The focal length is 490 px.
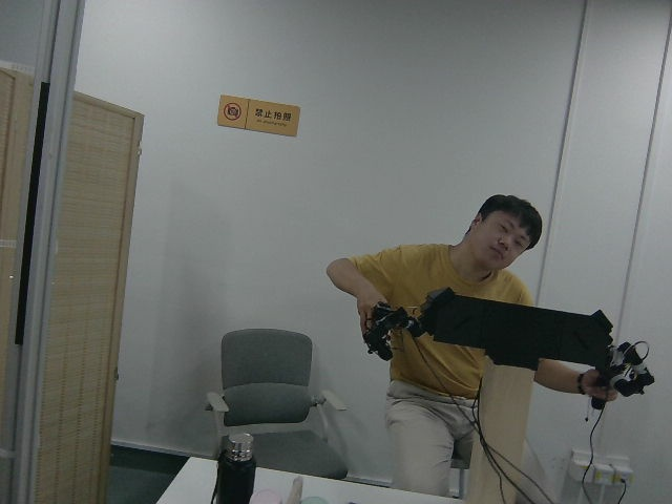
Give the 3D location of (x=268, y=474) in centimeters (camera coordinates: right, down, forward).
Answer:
(-16.8, 54.0, 120.2)

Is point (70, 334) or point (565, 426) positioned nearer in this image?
point (70, 334)

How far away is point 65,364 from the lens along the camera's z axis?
1.48 metres

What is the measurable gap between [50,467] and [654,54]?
3.08 m

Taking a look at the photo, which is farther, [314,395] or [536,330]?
[314,395]

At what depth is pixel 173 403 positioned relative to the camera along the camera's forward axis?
258.4cm

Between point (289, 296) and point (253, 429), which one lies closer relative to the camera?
point (253, 429)

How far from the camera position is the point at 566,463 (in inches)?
99.57

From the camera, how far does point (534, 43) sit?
96.20 inches

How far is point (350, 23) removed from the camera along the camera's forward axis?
246.7 cm

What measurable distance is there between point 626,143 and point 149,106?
7.936 feet

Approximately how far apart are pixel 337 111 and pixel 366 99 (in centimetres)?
16.2

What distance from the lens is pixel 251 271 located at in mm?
2537

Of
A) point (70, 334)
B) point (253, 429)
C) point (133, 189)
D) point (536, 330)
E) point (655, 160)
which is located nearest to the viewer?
point (536, 330)

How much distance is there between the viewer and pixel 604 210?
2.44 metres

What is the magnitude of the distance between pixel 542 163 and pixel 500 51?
598 millimetres

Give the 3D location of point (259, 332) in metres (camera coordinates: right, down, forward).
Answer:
(-0.353, 0.357, 2.251)

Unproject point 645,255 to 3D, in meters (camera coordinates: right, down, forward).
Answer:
(1.544, 0.004, 2.436)

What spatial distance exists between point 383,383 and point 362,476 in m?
0.50

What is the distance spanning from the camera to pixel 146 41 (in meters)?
2.50

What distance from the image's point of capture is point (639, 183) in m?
2.43

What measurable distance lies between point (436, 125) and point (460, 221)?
1.638 ft

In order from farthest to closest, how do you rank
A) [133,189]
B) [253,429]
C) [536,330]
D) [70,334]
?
[253,429] → [133,189] → [70,334] → [536,330]
